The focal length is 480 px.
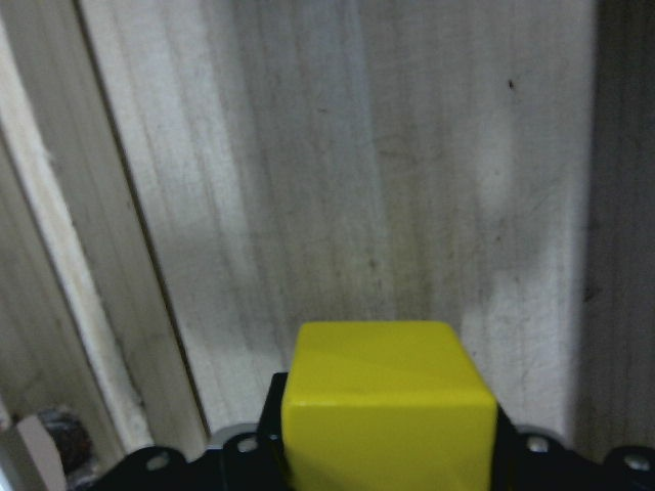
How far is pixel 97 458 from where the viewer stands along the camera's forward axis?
15.9cm

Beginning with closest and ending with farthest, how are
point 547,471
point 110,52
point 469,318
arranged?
point 547,471
point 110,52
point 469,318

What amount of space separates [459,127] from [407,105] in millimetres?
19

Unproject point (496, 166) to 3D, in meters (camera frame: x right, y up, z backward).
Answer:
(0.054, 0.026, -0.162)

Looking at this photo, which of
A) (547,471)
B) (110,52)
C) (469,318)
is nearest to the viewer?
(547,471)

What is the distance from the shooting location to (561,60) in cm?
15.2

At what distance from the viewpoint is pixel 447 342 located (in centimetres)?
13.8

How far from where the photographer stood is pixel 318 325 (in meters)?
0.150

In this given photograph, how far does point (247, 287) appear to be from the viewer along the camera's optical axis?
6.79 inches

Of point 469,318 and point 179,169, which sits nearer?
point 179,169

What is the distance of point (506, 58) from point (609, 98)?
1.49 inches

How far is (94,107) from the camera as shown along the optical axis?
14.8 cm

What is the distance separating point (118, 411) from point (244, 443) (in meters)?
0.083

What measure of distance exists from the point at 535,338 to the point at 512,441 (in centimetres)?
8.1

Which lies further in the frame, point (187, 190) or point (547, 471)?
point (187, 190)

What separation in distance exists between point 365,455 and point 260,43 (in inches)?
4.76

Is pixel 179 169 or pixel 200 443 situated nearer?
pixel 179 169

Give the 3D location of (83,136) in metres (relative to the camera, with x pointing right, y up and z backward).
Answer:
(-0.078, 0.033, -0.148)

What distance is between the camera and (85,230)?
0.152 m

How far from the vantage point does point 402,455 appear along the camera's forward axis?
11.5 centimetres

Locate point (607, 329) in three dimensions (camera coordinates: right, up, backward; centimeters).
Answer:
(10.5, -3.3, -18.4)

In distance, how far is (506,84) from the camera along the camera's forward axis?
0.154 meters

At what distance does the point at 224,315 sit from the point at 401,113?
0.311ft
